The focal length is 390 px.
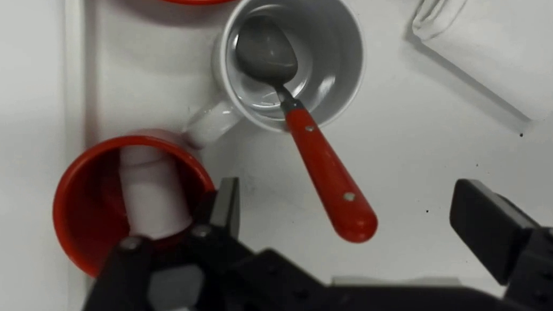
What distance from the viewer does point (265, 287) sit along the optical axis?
8.8 cm

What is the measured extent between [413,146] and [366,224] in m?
0.22

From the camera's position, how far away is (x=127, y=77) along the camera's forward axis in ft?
0.95

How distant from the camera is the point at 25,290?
0.30 m

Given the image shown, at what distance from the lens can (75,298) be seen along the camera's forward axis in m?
0.30

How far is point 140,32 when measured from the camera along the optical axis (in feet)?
0.93

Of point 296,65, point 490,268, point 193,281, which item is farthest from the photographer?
point 296,65

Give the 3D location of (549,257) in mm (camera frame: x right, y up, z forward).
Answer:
(69, -26, 102)

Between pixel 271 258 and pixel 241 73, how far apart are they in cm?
20.4

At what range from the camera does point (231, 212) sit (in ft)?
0.43

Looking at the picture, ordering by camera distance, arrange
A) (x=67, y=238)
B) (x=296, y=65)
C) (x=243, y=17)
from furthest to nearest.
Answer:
1. (x=296, y=65)
2. (x=243, y=17)
3. (x=67, y=238)

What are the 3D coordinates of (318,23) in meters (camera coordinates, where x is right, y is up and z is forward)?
(0.026, 0.083, 0.244)

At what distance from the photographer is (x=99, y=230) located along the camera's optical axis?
264mm

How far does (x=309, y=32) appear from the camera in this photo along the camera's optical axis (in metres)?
0.26

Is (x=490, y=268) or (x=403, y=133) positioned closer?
(x=490, y=268)

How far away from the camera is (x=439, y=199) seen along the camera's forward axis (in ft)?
1.18

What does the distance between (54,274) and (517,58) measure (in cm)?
40.2

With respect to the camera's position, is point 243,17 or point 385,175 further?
point 385,175

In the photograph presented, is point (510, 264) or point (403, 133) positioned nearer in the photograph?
point (510, 264)

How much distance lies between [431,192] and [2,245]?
1.161ft

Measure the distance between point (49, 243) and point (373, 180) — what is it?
0.873 ft

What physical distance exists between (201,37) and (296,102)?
0.376ft

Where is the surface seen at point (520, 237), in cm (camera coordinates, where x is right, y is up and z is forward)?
(7.3, -2.5, 12.0)
